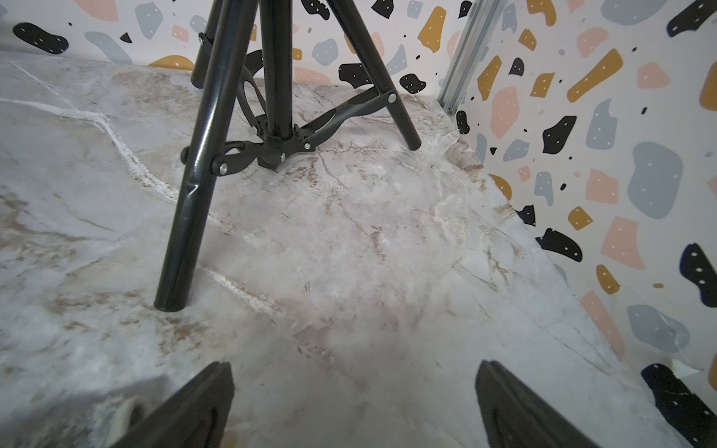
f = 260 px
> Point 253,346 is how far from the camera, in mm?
It's 152mm away.
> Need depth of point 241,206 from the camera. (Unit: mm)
Roughly 214mm from the viewpoint.
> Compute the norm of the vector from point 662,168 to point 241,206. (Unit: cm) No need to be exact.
About 35cm apart.
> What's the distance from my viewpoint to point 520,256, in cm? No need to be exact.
Maybe 24cm.
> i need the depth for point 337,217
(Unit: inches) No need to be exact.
I'd estimate 9in.
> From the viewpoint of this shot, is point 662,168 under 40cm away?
Yes.
